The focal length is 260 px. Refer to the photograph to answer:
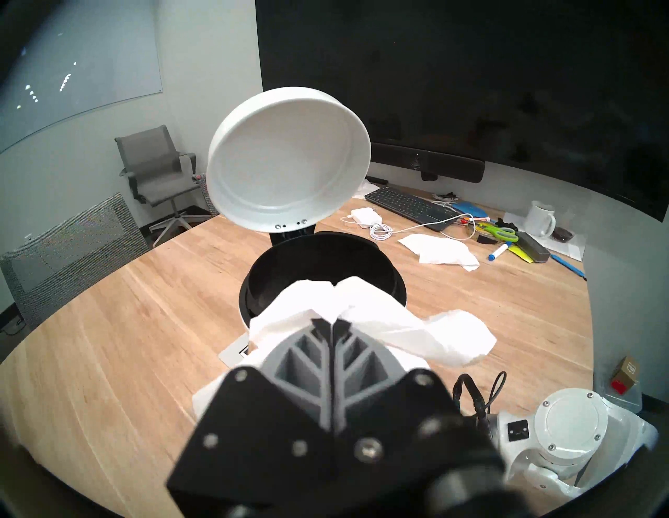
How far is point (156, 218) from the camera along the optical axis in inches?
89.65

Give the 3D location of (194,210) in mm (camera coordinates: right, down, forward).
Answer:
(-1432, -486, 2525)

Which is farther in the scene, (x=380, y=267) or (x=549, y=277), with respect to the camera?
(x=549, y=277)

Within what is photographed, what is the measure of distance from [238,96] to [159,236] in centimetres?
141.9

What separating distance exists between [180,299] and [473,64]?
3.364ft

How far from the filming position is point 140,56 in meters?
1.574

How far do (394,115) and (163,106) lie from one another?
2.155 m

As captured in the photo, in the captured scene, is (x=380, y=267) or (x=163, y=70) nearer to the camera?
(x=380, y=267)

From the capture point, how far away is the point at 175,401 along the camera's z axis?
37.2 cm

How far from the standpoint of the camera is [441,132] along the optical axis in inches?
31.80

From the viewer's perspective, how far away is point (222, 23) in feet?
3.920

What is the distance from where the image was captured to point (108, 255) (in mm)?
673

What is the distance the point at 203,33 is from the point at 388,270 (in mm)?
1975

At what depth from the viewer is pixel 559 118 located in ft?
1.897

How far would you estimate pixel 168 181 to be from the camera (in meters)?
1.982

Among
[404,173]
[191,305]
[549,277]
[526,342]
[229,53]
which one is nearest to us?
[526,342]

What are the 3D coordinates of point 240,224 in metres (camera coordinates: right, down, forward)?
(-0.107, -0.038, 0.290)
